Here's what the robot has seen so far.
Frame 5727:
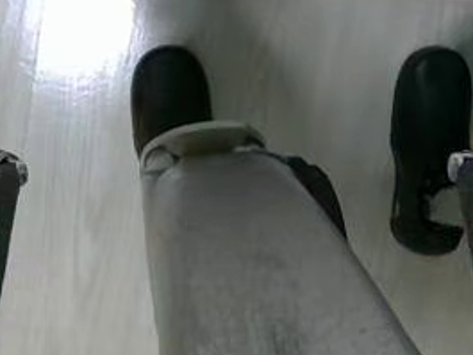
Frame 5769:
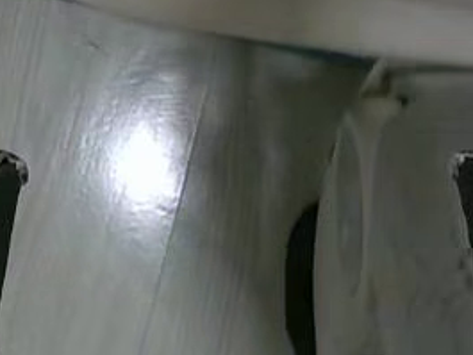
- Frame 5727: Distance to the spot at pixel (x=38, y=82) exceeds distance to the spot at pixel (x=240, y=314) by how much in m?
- 0.455 metres.
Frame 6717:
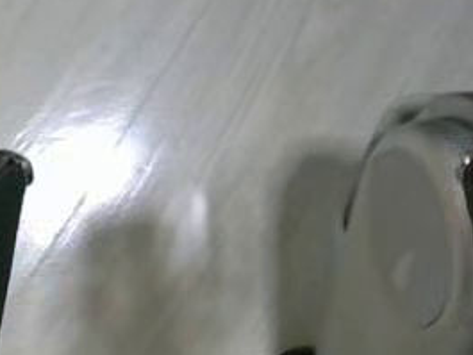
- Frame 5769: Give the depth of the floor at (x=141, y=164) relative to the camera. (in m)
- 0.544 metres.
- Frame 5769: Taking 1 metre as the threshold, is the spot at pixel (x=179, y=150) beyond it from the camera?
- Nope.
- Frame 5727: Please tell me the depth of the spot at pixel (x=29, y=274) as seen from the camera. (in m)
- 0.681 metres.
